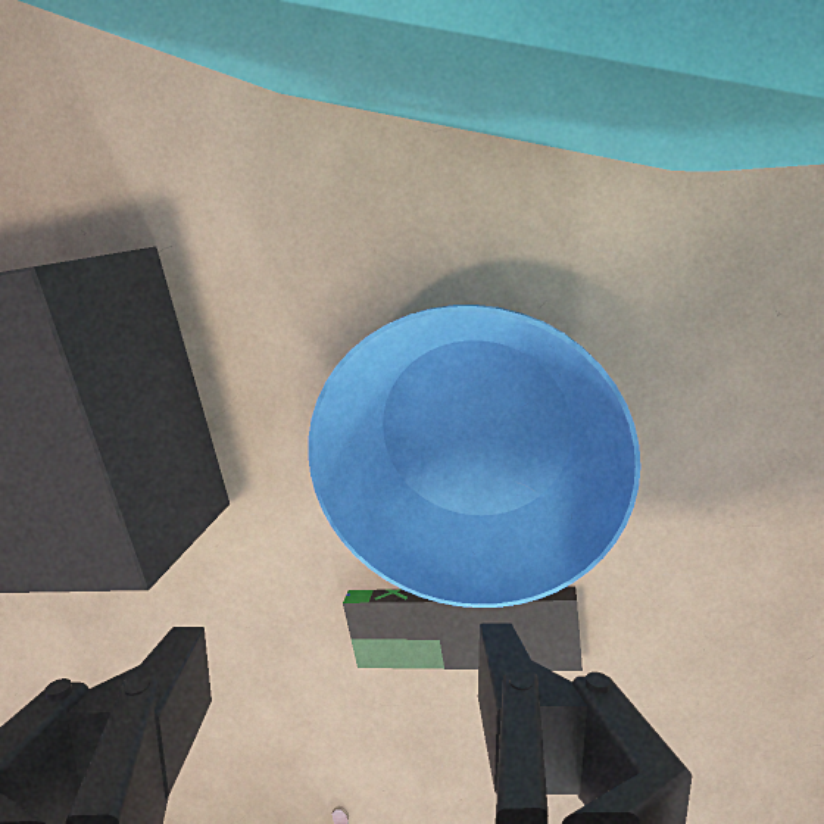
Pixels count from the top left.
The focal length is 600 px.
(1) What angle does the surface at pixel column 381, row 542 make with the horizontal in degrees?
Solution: 69 degrees
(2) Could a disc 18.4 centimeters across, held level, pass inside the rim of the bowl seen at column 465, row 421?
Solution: no
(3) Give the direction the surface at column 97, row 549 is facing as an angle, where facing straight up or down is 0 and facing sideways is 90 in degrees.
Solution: 0 degrees
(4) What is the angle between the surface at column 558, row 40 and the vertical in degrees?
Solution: 89 degrees
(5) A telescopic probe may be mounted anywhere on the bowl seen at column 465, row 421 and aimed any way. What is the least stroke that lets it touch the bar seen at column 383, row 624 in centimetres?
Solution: 2.4 centimeters
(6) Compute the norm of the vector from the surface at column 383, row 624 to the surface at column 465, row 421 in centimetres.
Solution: 8.9 centimeters
